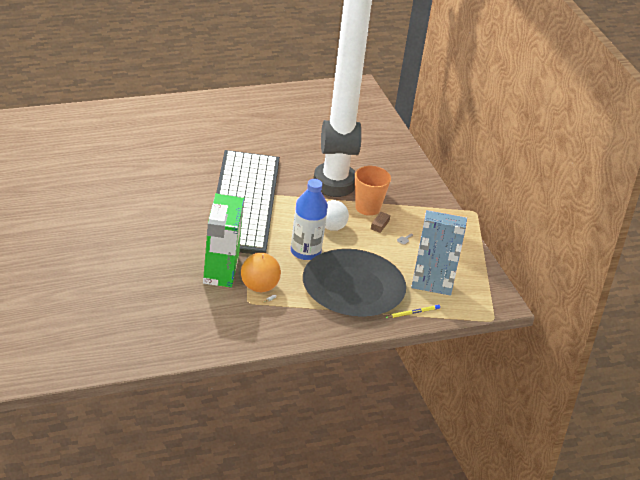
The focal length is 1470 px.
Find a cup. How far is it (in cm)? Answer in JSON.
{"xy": [370, 189], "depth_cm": 325.7}
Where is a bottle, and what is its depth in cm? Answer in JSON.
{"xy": [309, 222], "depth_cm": 310.2}
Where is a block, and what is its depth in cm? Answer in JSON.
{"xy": [380, 222], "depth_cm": 327.2}
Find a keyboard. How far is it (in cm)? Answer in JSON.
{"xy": [257, 192], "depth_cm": 330.8}
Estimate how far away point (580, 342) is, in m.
3.229
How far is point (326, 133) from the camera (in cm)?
327.1
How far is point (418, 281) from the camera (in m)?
3.116
